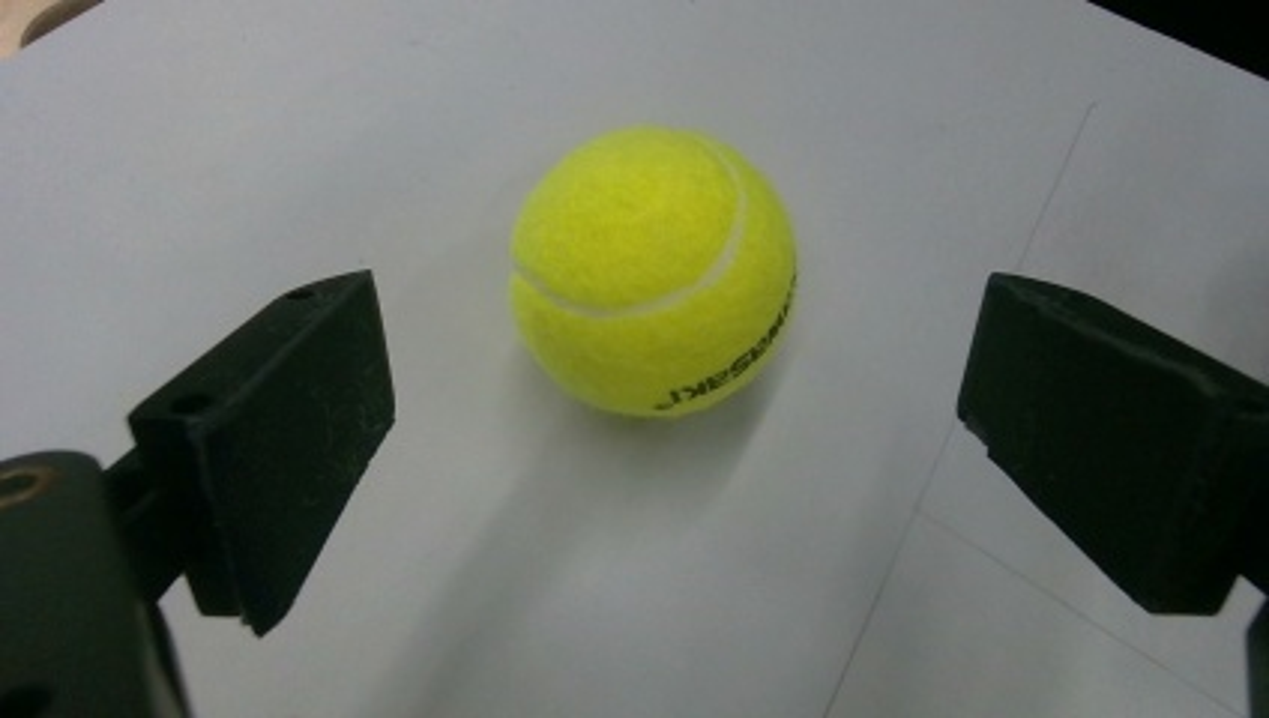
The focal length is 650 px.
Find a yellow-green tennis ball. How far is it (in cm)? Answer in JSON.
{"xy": [653, 255], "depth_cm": 12.1}
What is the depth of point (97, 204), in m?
0.18
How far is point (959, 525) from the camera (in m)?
0.17
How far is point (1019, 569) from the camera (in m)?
0.17
